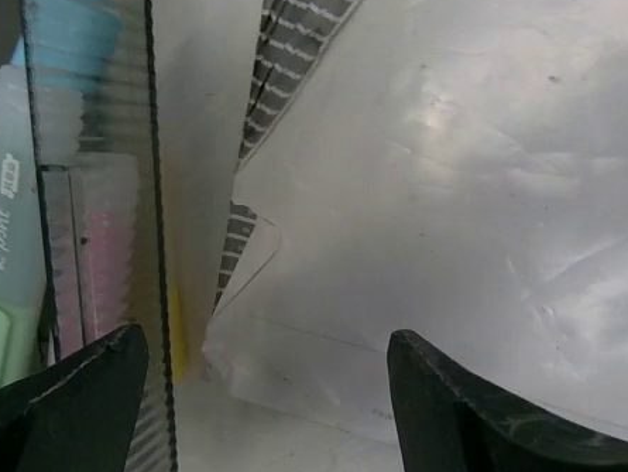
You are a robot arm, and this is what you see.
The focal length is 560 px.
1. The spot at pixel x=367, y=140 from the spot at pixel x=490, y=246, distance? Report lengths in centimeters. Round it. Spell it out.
six centimetres
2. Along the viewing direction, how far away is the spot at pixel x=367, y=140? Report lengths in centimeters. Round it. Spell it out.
twenty centimetres
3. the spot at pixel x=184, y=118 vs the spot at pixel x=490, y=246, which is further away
the spot at pixel x=184, y=118
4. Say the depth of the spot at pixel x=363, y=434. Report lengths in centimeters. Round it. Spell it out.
twenty-two centimetres
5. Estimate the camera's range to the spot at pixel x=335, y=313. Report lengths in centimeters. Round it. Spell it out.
twenty-two centimetres
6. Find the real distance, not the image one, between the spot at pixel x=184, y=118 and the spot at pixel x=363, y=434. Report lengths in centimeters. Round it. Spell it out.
fifteen centimetres
